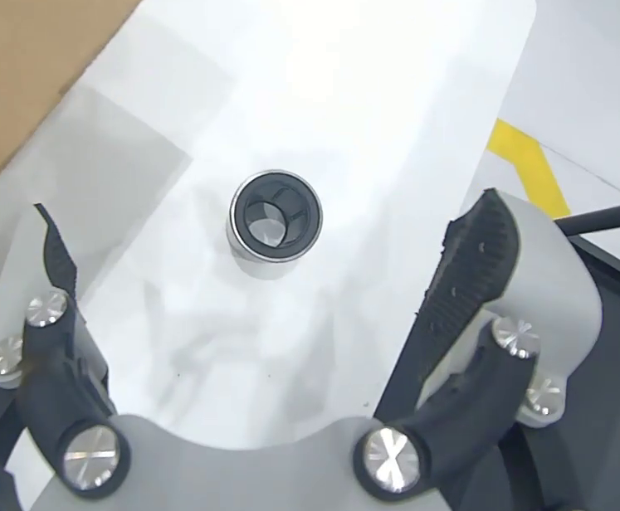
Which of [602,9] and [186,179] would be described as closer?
[186,179]

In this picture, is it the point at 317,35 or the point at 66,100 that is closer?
the point at 66,100

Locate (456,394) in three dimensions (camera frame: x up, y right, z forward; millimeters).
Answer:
(-25, 25, 78)

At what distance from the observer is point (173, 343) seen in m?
0.268

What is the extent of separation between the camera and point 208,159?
275 mm

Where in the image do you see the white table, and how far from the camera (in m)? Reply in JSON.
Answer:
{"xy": [323, 12], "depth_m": 0.297}

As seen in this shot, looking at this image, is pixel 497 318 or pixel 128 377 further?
pixel 128 377

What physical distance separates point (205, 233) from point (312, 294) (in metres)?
0.087

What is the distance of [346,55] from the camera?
30.0 cm

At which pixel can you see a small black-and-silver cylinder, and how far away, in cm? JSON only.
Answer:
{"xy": [273, 219], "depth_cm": 24.9}

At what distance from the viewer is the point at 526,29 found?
1.107ft

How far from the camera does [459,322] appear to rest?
88 millimetres

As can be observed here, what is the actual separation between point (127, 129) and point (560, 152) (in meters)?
1.211

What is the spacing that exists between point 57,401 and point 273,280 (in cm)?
21.5

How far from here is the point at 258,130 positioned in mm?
283

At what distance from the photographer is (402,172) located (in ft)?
1.009

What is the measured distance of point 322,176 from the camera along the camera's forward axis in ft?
0.964

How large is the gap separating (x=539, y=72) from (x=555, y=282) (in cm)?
132.2

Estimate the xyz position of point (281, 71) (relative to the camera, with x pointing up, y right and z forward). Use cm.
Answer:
(14.0, -2.3, 28.8)
